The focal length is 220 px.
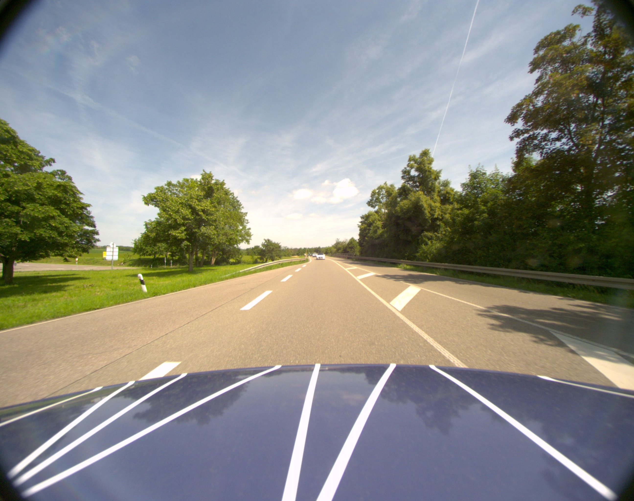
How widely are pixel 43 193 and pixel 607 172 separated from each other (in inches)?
1038

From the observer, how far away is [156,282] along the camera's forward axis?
16984 millimetres

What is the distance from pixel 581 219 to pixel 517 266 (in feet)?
12.4

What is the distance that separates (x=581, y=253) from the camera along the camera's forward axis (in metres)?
9.05

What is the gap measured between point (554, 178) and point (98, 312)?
19.2 meters

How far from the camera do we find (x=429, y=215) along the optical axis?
67.8 feet

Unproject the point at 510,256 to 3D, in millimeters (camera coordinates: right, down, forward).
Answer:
(10783, 193, 12509)

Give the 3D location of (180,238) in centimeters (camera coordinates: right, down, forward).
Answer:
(-1309, -135, 2118)

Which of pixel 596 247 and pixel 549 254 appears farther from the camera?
pixel 549 254

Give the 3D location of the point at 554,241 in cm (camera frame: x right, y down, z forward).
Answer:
(1093, -53, 1028)

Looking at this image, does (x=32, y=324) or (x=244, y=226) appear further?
(x=244, y=226)

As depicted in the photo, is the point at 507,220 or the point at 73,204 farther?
the point at 73,204

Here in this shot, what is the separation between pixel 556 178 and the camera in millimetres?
9667

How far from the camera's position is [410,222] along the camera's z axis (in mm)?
24739

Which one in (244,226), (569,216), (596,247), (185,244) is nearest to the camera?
(596,247)

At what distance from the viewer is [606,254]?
829cm

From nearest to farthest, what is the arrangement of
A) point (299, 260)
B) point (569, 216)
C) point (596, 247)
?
1. point (596, 247)
2. point (569, 216)
3. point (299, 260)

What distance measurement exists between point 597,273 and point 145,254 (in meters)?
87.3

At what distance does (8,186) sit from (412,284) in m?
20.2

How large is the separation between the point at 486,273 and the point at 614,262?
4100 mm

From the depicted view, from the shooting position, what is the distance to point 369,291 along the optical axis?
9.04 meters

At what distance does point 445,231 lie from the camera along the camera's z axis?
22.2m

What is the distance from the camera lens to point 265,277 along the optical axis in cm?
1516
